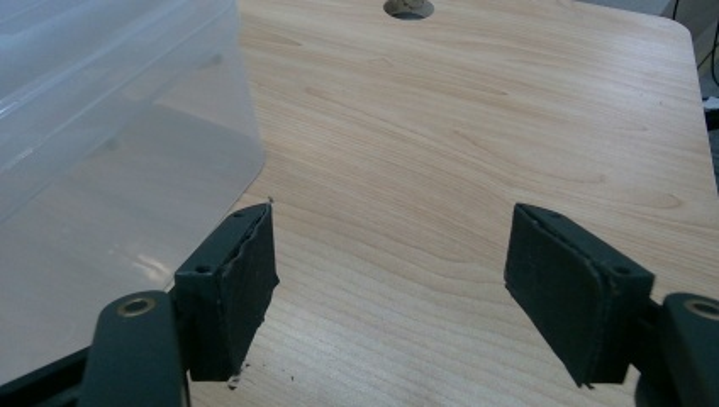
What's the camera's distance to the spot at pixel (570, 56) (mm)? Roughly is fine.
310 mm
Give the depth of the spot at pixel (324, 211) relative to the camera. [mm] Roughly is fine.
214 mm
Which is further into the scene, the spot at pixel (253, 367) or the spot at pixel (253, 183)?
the spot at pixel (253, 183)
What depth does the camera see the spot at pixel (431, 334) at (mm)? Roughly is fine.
172 mm
